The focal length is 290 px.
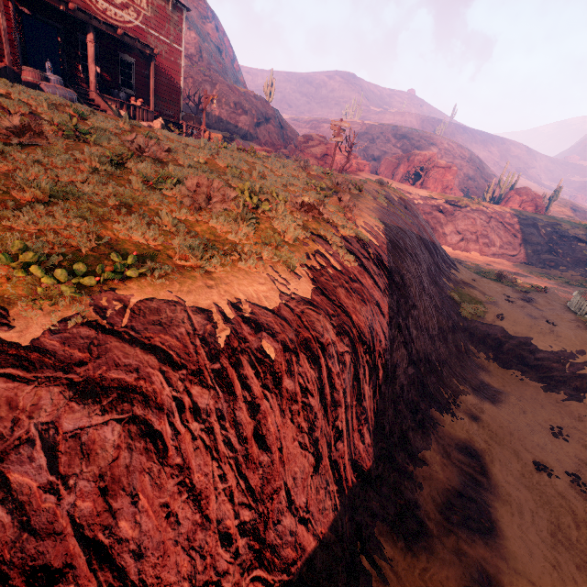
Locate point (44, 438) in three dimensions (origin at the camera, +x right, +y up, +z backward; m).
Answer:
(-2.45, -1.43, -2.89)

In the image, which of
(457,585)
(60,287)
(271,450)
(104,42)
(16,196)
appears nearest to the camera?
(60,287)

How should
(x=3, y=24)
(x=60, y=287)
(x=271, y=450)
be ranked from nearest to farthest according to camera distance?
(x=60, y=287)
(x=271, y=450)
(x=3, y=24)

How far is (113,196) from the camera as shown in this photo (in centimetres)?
608

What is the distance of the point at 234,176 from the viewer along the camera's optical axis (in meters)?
9.86

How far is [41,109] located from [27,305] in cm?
796

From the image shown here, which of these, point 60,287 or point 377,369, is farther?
point 377,369

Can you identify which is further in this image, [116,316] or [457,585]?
[457,585]

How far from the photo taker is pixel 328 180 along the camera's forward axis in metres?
15.3

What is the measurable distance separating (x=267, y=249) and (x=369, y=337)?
3143mm

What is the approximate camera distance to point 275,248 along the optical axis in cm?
676

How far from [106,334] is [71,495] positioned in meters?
1.65

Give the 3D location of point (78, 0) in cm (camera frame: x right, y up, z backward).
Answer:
(-969, 1321, -1323)

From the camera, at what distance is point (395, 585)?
539 cm

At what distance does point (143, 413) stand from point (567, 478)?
1176 cm

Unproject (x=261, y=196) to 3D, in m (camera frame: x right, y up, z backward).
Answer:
(-0.97, 2.96, -8.98)

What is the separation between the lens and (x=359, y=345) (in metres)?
6.67

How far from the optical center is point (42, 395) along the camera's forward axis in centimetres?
302

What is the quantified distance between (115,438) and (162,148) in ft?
28.7

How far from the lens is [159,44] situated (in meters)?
17.0

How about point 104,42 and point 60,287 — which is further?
point 104,42

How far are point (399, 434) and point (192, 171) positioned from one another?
970cm

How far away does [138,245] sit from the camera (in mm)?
5129
